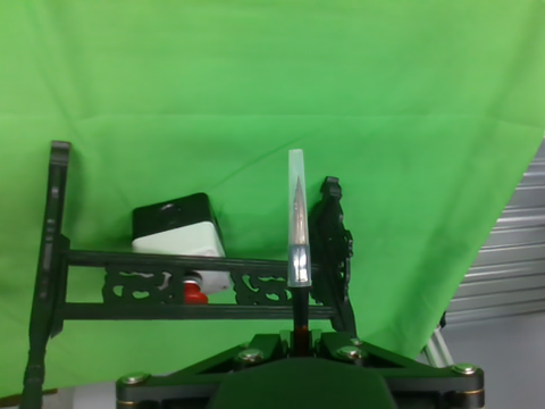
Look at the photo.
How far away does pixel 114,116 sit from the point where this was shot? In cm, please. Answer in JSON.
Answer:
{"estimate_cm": 40.7}
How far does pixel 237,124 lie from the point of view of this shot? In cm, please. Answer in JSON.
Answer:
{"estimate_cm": 43.5}
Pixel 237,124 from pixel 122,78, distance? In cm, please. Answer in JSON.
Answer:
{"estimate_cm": 9.8}
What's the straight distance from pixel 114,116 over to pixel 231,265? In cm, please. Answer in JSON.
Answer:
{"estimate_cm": 15.5}
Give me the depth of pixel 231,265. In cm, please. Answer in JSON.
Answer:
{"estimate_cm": 45.2}
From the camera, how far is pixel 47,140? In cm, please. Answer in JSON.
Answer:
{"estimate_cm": 41.2}
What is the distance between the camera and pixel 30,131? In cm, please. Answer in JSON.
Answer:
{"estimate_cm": 40.3}
